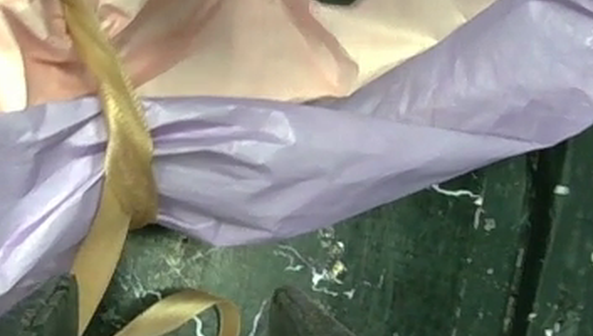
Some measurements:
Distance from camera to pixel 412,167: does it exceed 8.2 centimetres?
yes
